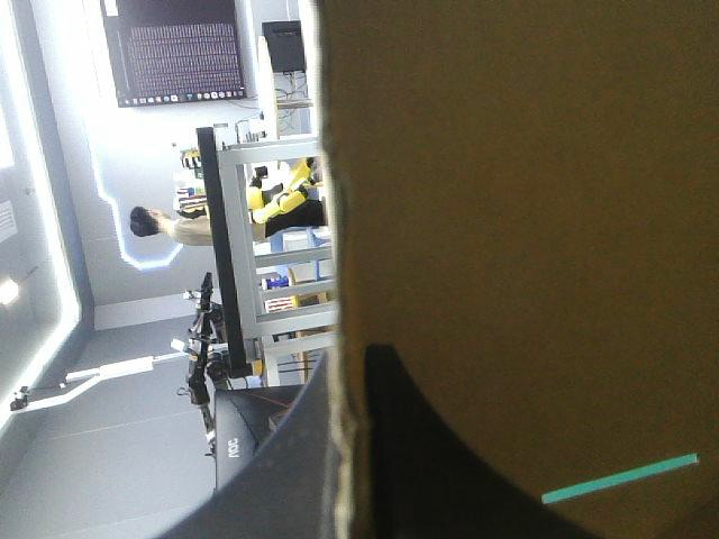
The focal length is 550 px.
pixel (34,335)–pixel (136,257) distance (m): 1.02
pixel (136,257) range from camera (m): 4.82
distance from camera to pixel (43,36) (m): 4.32
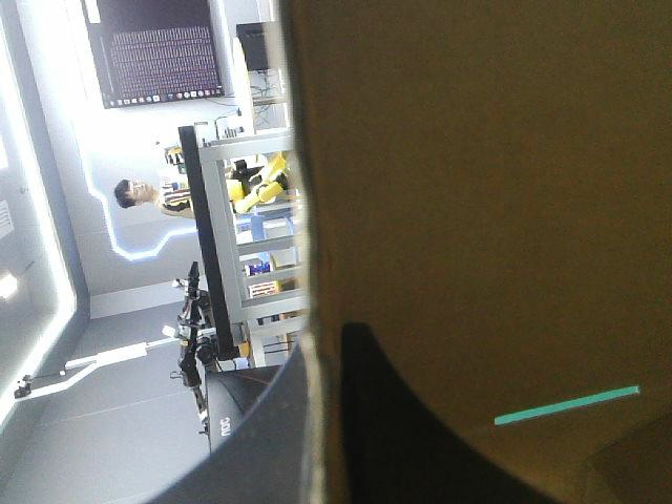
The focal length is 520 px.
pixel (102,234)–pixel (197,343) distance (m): 3.34
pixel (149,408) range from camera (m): 3.68
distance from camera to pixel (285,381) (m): 0.09
